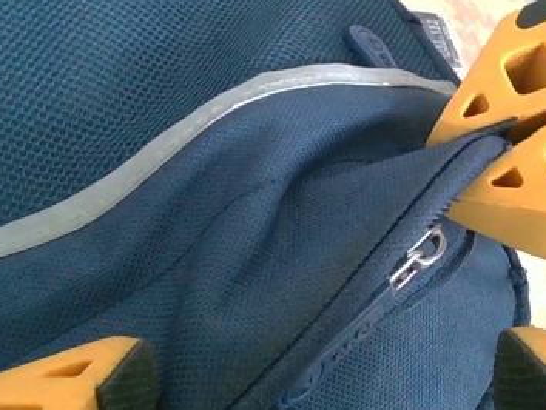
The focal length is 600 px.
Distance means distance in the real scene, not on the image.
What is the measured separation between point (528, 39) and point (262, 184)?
2.72 inches

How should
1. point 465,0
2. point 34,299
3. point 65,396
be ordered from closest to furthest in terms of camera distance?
point 65,396
point 34,299
point 465,0

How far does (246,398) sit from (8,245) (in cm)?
5.8

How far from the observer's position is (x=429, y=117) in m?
0.16

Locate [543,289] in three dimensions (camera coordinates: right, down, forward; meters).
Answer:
(0.222, 0.069, 0.486)

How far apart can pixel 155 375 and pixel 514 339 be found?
0.06 metres

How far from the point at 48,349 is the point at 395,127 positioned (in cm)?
9.3

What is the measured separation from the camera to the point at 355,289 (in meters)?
0.11

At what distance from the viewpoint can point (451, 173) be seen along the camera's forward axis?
0.12m

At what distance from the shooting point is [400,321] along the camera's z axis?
14.2cm

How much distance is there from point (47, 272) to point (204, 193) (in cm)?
3.6

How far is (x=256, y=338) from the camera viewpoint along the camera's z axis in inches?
4.48

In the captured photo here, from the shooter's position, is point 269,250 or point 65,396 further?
point 269,250

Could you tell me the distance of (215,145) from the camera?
0.14 meters

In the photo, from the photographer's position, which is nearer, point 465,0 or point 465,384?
point 465,384

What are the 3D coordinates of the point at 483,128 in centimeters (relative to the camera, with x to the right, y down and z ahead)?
(4.7, -1.7, 13.0)

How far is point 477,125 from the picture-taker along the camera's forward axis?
0.13m

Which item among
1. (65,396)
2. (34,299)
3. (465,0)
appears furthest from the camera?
(465,0)

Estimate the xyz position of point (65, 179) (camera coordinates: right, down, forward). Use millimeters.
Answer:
(-45, -6, 134)

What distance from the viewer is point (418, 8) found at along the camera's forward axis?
0.49 metres

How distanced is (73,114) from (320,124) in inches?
2.21

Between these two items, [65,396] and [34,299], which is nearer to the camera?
[65,396]

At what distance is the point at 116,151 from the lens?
14.0 cm
